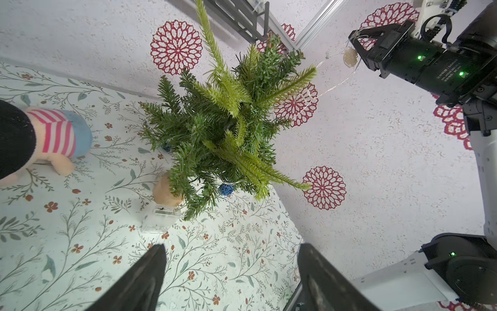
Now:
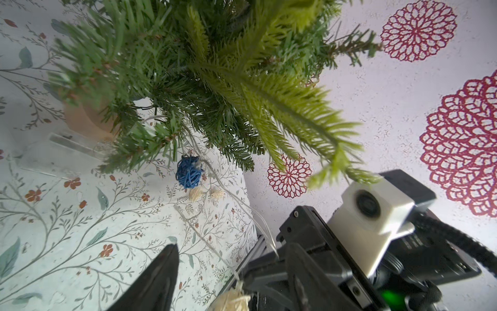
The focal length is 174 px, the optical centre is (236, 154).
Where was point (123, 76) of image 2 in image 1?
[184, 175]
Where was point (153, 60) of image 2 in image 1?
[193, 158]
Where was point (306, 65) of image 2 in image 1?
[261, 137]
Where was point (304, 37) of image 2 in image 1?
[252, 131]
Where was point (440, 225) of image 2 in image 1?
moved
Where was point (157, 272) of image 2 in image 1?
on the gripper
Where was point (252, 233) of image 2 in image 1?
hidden
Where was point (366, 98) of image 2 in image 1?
[365, 98]
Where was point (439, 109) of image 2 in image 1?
hidden
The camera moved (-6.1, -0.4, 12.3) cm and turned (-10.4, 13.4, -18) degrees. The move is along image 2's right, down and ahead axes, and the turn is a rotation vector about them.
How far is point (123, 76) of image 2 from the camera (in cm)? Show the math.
In image 1: (184, 175)
Lens distortion: small, but non-square pixels can throw off triangulation
Estimated depth ~ 10.7 cm
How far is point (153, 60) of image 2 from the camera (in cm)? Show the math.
In image 1: (193, 158)
Lens distortion: small, but non-square pixels can throw off triangulation
Estimated depth ~ 13.0 cm
